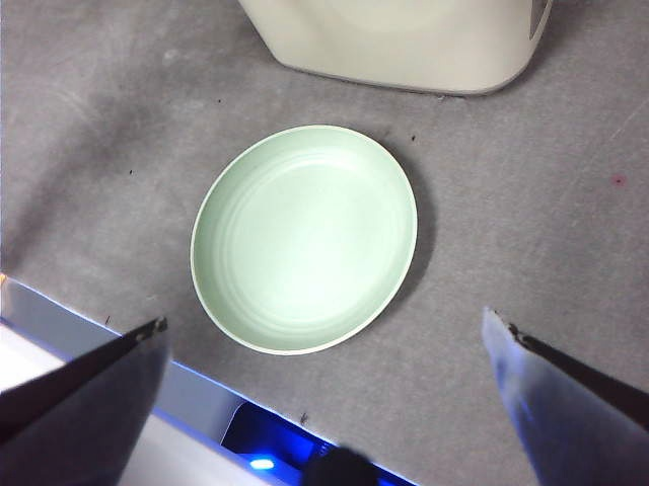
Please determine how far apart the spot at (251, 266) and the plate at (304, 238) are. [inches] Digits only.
2.1
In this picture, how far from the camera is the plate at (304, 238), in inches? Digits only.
15.3
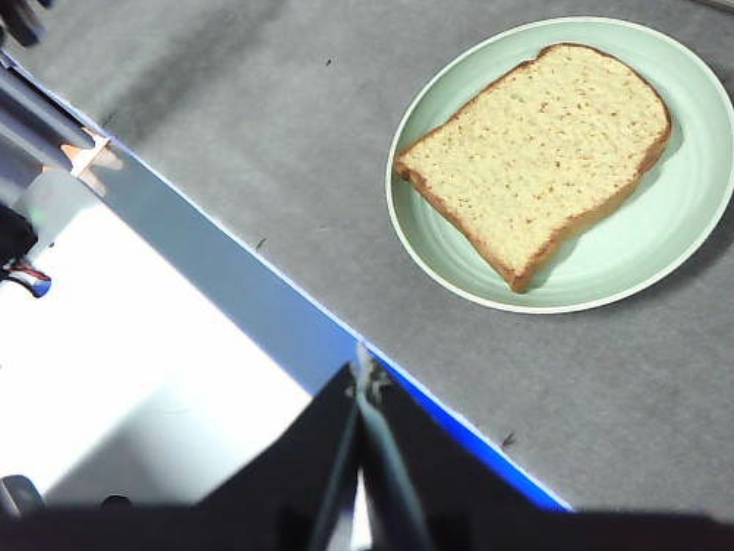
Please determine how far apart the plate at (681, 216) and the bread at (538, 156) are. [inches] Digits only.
3.3
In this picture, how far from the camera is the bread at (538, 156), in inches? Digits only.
15.2
